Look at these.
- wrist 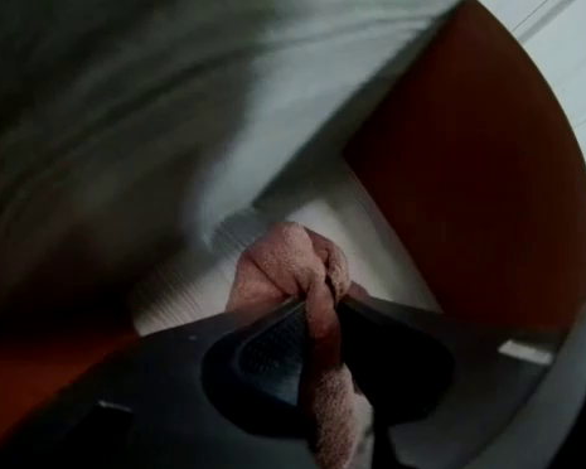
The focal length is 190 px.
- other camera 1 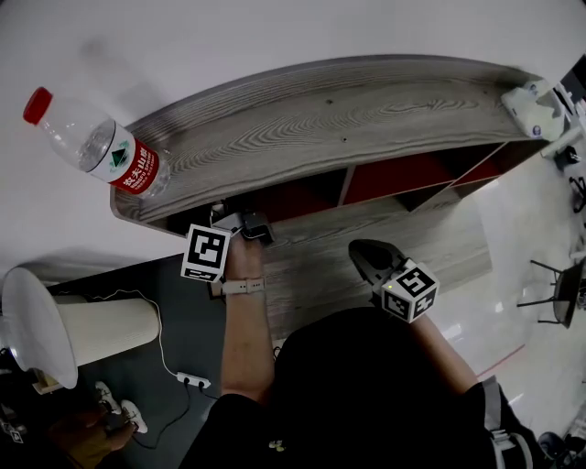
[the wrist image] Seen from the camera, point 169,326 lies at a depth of 11cm.
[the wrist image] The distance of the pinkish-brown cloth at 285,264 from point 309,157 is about 6cm.
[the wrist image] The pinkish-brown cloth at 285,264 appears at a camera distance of 10cm.
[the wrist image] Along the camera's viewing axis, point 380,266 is 14cm out.
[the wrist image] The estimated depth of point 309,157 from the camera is 11cm.
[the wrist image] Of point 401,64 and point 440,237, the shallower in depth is point 401,64.
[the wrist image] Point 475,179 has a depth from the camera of 6cm.
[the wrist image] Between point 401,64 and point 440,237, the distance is 11cm.
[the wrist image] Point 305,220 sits 14cm from the camera.
